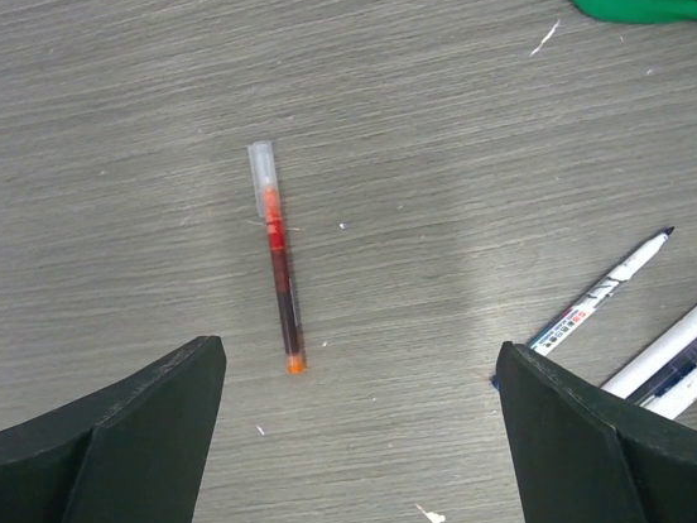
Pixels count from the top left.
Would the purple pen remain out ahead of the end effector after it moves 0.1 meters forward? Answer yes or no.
No
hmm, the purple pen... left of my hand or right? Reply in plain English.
Easy: right.
